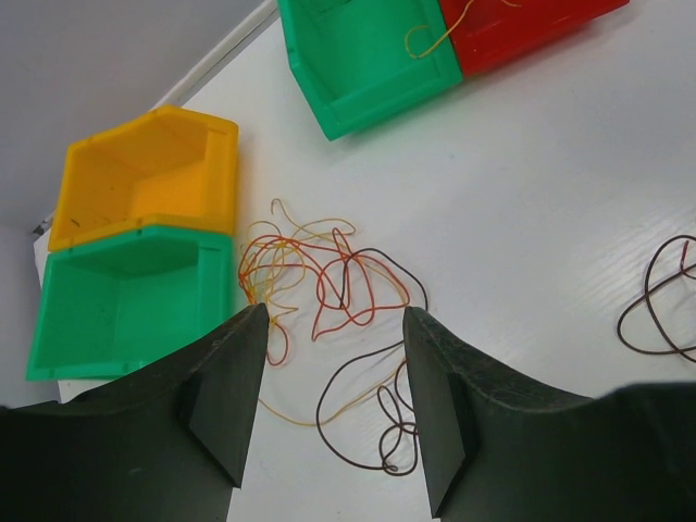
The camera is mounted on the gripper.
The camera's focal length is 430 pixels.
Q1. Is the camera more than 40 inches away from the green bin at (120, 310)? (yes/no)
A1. no

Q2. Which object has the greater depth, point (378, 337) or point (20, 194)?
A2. point (20, 194)

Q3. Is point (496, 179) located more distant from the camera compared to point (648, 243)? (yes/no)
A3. yes

